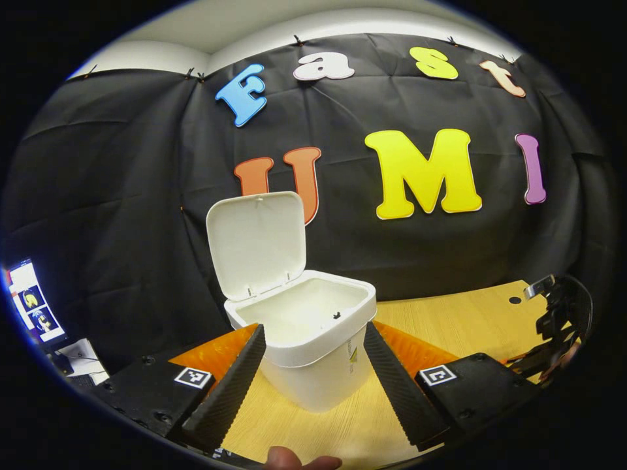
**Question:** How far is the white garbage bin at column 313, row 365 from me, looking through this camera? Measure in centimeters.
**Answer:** Approximately 20.9 cm.

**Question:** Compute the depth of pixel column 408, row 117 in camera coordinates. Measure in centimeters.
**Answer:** Approximately 50.7 cm.

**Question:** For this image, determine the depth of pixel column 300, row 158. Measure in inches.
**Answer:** Approximately 24.3 in.

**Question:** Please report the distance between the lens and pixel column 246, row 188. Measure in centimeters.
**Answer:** Approximately 68.3 cm.

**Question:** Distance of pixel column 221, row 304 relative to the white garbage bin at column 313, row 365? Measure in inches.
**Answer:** Approximately 28.6 in.

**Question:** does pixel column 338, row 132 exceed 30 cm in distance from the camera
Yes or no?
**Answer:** Yes.

